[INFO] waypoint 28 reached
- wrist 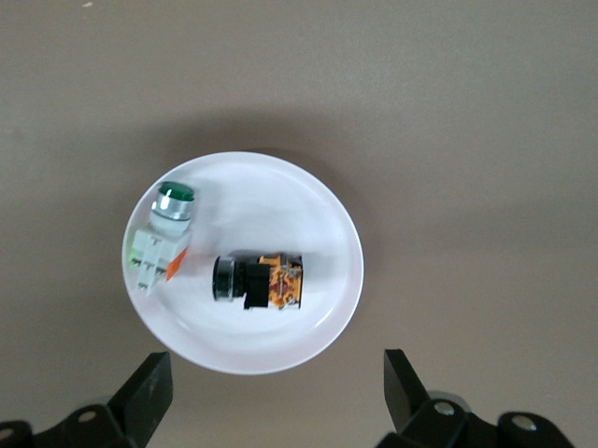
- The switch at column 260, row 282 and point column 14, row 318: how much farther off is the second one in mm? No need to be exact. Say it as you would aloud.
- Forty-five millimetres
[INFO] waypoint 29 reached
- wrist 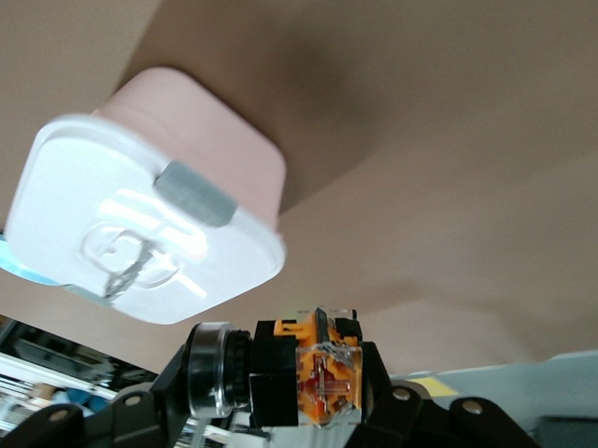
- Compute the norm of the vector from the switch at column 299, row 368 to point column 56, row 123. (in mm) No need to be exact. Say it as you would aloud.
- Two hundred sixty-one millimetres
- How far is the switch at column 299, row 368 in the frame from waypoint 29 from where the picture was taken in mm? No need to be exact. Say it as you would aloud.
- One hundred twenty-nine millimetres
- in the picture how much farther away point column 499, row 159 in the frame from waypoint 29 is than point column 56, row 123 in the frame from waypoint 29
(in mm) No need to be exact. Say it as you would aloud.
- One hundred twenty millimetres
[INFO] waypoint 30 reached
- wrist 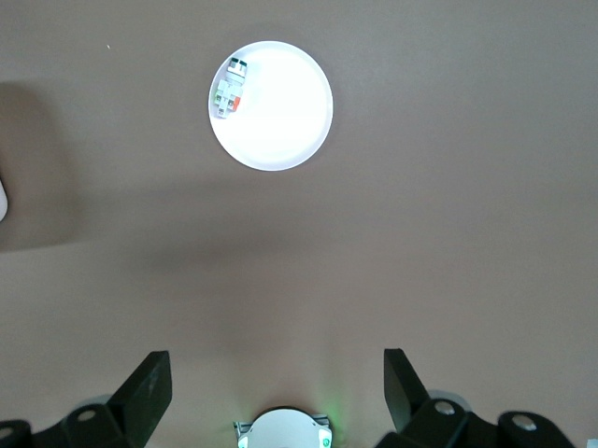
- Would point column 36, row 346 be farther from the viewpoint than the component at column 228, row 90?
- Yep
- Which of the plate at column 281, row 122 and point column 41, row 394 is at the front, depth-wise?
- The plate at column 281, row 122
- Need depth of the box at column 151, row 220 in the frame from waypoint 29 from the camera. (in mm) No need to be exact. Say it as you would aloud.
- Three hundred twenty-two millimetres
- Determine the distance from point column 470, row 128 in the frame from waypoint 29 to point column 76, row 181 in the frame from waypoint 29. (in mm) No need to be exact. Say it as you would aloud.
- Three hundred seventy-two millimetres
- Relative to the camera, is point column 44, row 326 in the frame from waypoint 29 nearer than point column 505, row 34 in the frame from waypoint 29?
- Nope
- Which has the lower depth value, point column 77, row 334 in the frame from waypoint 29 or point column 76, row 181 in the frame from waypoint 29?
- Point column 76, row 181 in the frame from waypoint 29
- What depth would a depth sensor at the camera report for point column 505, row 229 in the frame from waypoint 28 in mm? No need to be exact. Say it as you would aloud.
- Two hundred eighty-six millimetres
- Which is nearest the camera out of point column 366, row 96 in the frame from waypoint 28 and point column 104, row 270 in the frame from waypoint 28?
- Point column 366, row 96 in the frame from waypoint 28
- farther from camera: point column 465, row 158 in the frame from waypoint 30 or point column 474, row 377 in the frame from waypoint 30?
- Point column 474, row 377 in the frame from waypoint 30
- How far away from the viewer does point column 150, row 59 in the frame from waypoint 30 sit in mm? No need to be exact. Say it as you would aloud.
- Five hundred twenty-nine millimetres
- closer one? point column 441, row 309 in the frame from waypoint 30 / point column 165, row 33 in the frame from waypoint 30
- Point column 165, row 33 in the frame from waypoint 30
